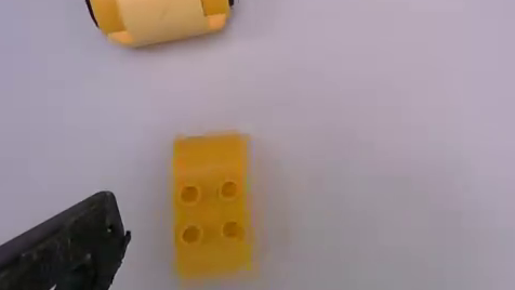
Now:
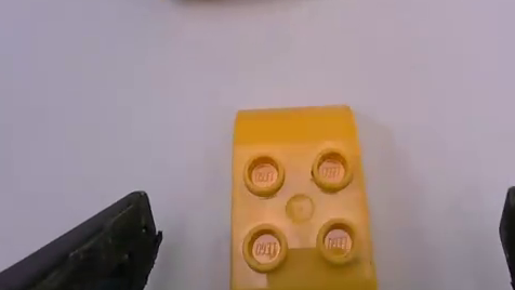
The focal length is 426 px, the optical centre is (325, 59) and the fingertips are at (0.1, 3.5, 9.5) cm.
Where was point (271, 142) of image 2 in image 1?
[195, 167]
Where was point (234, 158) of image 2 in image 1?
[172, 178]
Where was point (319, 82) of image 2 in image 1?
[229, 108]
